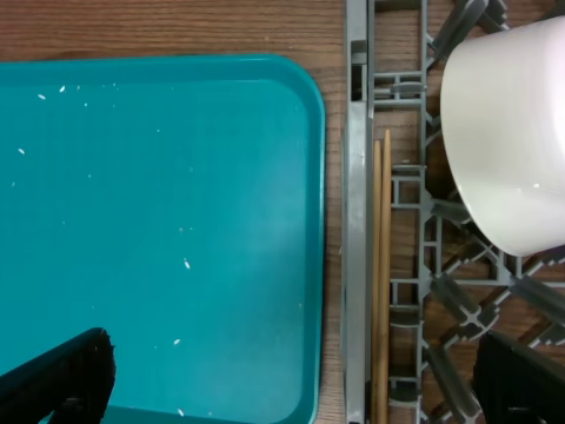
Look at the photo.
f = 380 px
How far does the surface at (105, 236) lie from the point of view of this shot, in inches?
~12.7in
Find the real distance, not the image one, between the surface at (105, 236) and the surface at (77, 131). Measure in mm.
~91mm
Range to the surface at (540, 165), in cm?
~15.1cm
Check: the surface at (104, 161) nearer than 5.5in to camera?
Nope
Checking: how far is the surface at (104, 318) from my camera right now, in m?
~0.328m
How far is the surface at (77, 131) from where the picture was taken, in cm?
~32.4cm
